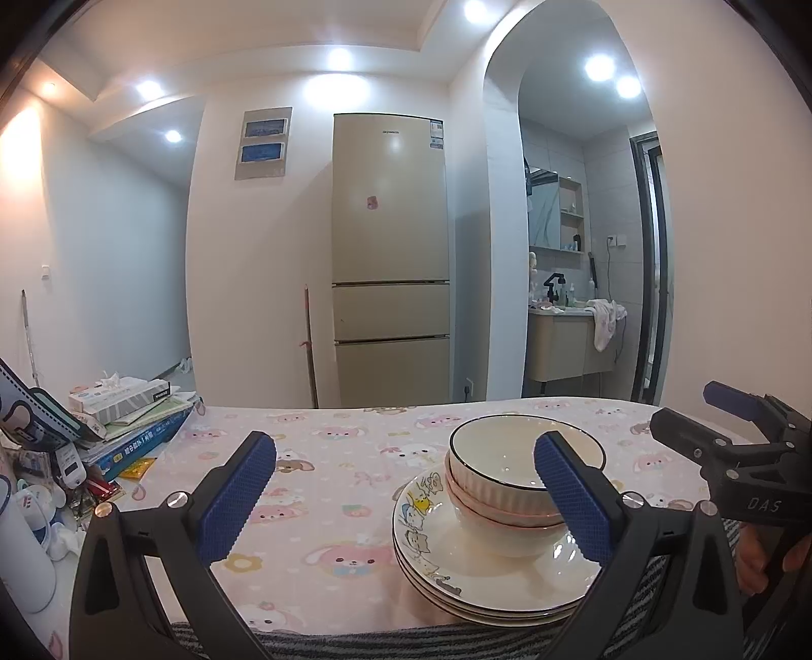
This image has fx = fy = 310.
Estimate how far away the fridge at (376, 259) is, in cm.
135.2
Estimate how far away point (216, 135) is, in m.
1.37
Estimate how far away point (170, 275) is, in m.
2.87
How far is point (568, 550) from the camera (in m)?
0.20
